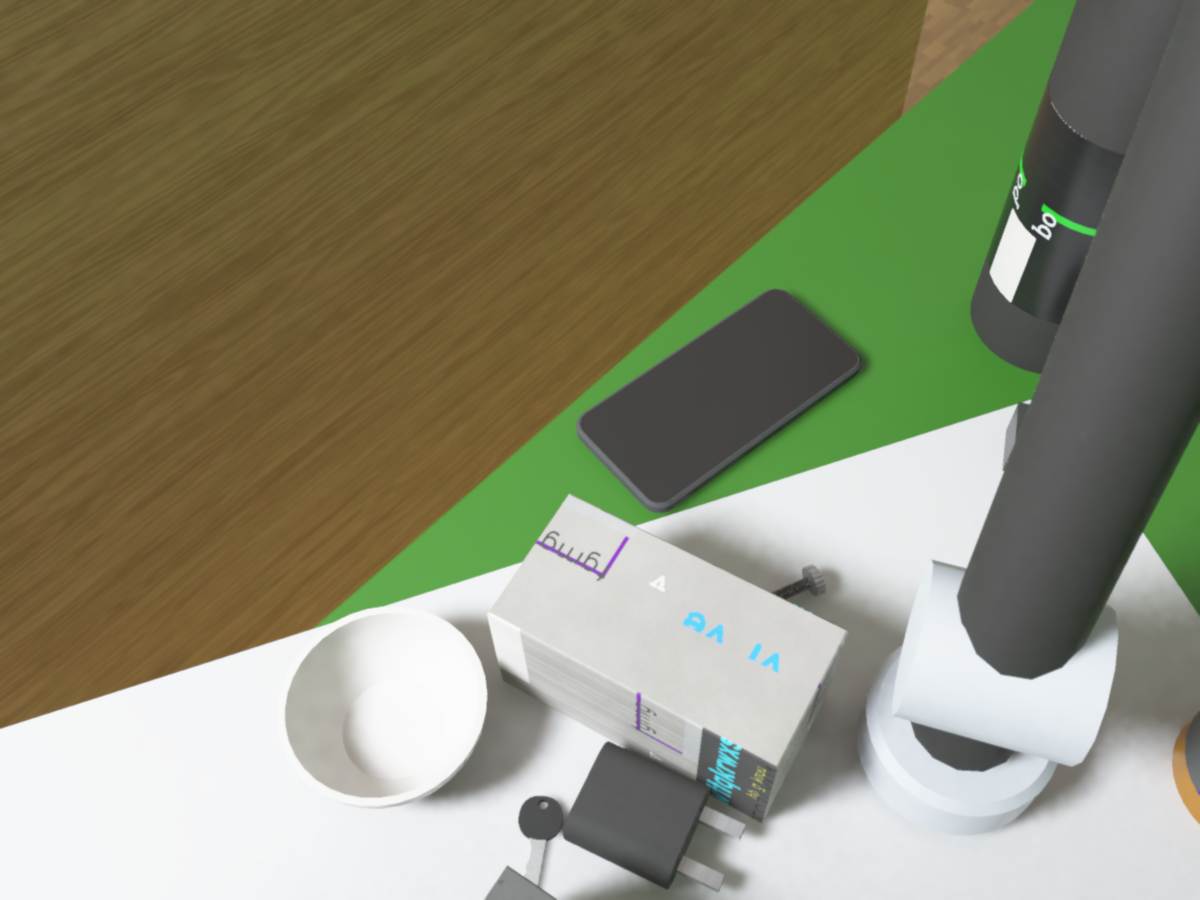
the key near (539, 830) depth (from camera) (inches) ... 20.2
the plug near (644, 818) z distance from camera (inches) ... 19.4
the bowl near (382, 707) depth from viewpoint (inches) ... 21.3
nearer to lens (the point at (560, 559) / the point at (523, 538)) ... point at (560, 559)
